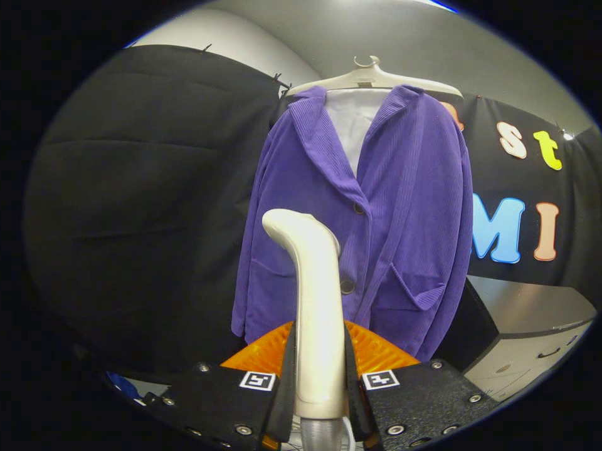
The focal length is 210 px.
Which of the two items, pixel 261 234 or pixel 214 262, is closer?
pixel 261 234

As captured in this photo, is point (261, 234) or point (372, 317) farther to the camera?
point (261, 234)

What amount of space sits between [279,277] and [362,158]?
0.246m

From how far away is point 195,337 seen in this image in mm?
735

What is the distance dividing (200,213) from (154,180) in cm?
25.9

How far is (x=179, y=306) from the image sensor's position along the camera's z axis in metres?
0.702

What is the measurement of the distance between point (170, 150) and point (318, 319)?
2.694ft

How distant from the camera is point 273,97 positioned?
1.039m

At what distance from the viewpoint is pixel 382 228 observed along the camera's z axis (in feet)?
0.799

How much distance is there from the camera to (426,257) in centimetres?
22.6

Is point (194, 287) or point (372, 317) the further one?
point (194, 287)

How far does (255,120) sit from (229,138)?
232 millimetres

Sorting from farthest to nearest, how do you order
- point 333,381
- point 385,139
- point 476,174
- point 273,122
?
point 273,122 → point 476,174 → point 385,139 → point 333,381

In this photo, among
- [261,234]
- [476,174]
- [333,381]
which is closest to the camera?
[333,381]

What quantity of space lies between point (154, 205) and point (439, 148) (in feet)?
2.719

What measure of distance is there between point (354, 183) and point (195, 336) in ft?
3.255

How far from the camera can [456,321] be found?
29.9 cm

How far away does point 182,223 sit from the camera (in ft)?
2.367

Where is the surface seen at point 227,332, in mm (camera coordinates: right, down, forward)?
(-382, 605, 855)

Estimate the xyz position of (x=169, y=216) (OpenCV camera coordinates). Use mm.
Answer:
(-505, -45, 673)

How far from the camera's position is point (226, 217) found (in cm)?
86.7

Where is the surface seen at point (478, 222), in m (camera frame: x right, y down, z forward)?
(0.701, -0.026, 0.593)

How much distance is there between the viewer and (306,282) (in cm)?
13.5
